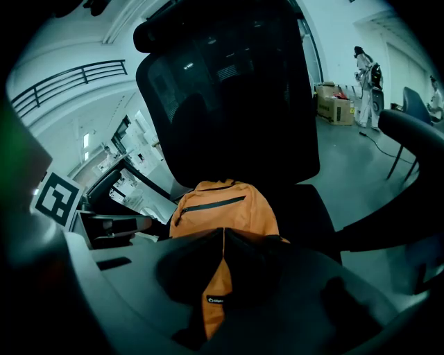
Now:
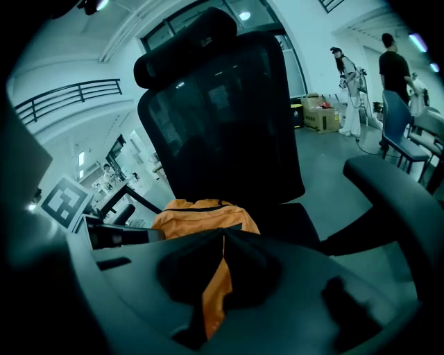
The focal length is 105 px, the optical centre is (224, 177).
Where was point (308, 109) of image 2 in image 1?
[322, 97]
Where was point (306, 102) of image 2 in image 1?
[321, 91]
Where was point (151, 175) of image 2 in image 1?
[155, 156]
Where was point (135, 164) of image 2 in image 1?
[140, 145]
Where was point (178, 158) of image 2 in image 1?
[174, 124]
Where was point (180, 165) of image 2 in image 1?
[175, 130]
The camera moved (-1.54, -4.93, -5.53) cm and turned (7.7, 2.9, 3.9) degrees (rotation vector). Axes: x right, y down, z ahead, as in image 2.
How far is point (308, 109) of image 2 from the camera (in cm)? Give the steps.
Match in image 1: (322, 97)
Lens distortion: too large to triangulate
Depth by eye ≈ 159.8 cm
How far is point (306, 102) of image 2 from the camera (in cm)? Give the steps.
Match in image 1: (321, 91)
Lens distortion: too large to triangulate
Depth by eye ≈ 158.9 cm
